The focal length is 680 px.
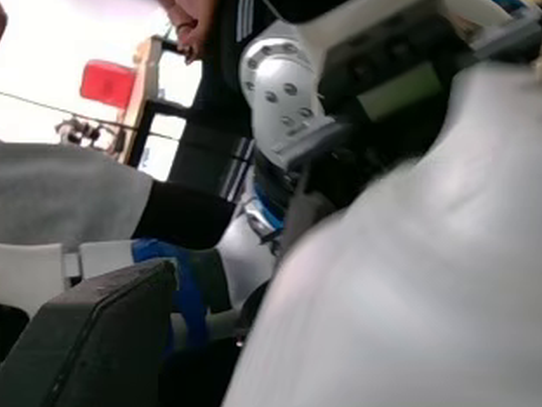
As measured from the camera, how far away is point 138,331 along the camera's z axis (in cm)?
9.1

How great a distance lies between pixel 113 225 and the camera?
804mm

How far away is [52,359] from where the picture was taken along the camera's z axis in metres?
0.073

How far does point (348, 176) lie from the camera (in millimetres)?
182

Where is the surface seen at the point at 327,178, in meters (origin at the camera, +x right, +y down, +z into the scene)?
(0.016, -0.007, 0.184)

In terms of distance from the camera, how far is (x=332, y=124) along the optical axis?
17.0cm

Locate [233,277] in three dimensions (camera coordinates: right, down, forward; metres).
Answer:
(-0.018, 0.038, 0.349)

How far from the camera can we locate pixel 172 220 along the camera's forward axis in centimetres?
83.9

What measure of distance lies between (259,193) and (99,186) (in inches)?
21.01

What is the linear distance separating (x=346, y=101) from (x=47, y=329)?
0.103 m

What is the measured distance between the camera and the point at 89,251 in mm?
362

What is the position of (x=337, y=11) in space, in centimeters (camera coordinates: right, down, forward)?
(1.7, -4.7, 16.6)

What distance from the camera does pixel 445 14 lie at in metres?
0.160

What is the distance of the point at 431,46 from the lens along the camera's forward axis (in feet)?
0.510
